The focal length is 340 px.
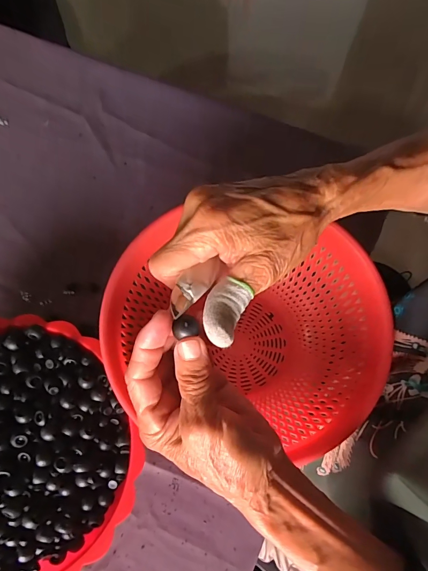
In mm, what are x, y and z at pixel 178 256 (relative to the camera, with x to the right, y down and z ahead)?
(-20, -14, 196)

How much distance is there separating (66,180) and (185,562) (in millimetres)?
476

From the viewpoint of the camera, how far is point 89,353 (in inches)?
12.61

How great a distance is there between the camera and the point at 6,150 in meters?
0.501

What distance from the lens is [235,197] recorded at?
0.652ft

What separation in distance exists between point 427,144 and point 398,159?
3.8 centimetres

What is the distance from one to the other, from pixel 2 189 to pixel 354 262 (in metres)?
0.442

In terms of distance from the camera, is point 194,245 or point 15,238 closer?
point 194,245

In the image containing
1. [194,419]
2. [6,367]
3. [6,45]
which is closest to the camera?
[194,419]

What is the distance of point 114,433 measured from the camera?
30.3 cm

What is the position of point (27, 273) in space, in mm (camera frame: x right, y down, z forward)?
(-230, -11, 424)

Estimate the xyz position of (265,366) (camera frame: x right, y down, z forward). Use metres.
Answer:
(0.059, 0.095, 0.387)

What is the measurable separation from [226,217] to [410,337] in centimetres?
22.3

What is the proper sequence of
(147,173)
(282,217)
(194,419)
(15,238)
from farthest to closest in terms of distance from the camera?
(147,173) > (15,238) > (282,217) > (194,419)

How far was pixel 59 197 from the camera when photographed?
0.461m

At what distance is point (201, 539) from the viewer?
316 millimetres

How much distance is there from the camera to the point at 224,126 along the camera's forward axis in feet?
1.649

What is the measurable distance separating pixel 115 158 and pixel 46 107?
132mm

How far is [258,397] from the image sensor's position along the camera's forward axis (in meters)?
0.369

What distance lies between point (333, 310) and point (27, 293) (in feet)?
1.177

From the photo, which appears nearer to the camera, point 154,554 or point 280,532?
point 280,532

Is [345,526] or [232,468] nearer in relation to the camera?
[232,468]

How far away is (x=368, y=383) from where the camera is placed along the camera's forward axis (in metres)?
0.303
